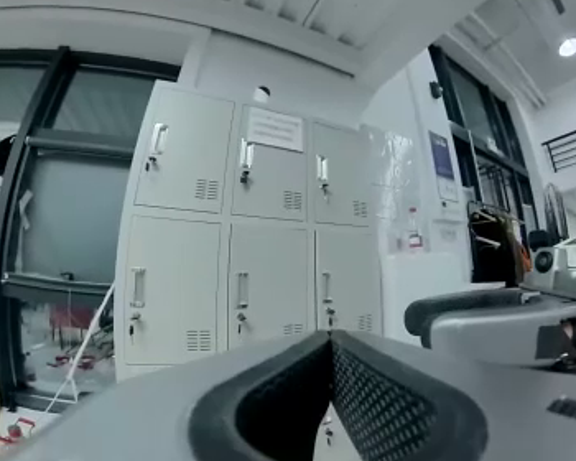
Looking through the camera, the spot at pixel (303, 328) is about 31.7 inches away.
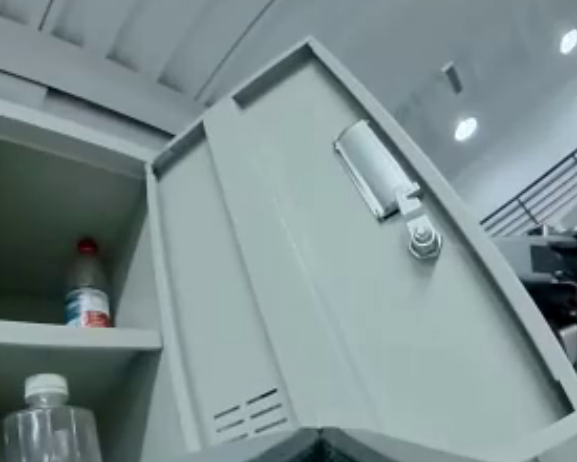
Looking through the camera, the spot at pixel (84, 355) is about 10.1 inches away.
